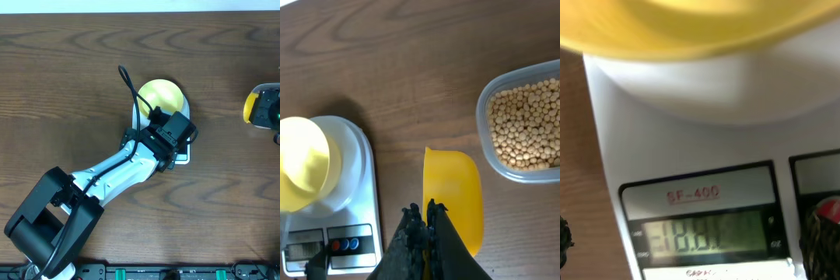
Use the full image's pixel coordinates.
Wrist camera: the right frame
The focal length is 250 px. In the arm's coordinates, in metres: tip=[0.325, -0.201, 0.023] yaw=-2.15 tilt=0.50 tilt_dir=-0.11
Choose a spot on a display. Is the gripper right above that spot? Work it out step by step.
Display: at (706, 233)
Going straight down, the gripper lands at: (690, 219)
Offset right in the image ≈ 0.007 m
Offset up in the image ≈ -0.005 m
Image right, in the arm's axes = (cos(yaw), sin(yaw)) = (cos(-2.15), sin(-2.15)) = (-0.547, -0.837)
Image up, in the arm's axes = (-sin(yaw), cos(yaw)) = (0.837, -0.547)
Move = offset right × image right + offset up × image up = 0.007 × (-0.547, -0.837) + (-0.005) × (0.837, -0.547) = (-0.008, -0.003) m
New position = tip + move = (0.325, -0.201) + (-0.008, -0.003) = (0.317, -0.204) m
Length of the move = √((-0.008)² + (-0.003)²) = 0.009 m
Lined up (within 0.02 m)? 0.009 < 0.02, so yes
